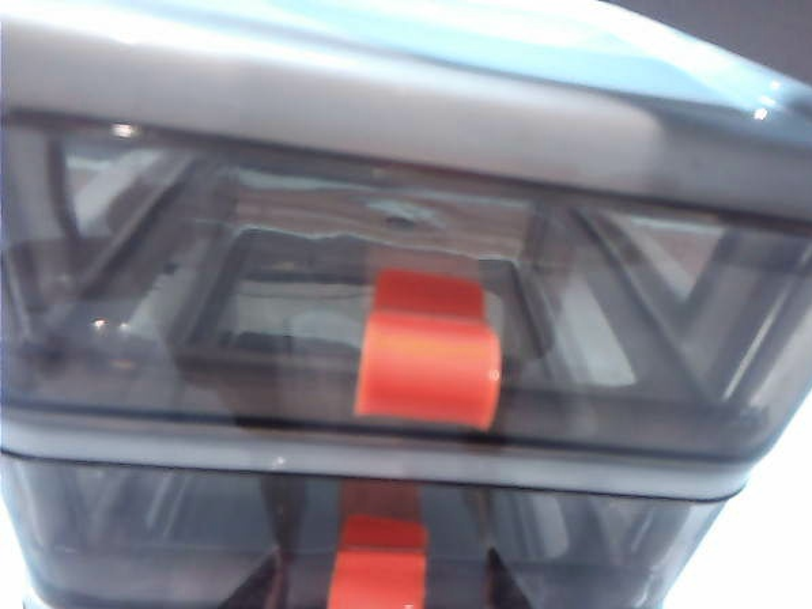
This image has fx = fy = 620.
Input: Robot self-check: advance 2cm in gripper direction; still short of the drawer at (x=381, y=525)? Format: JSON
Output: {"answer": false}
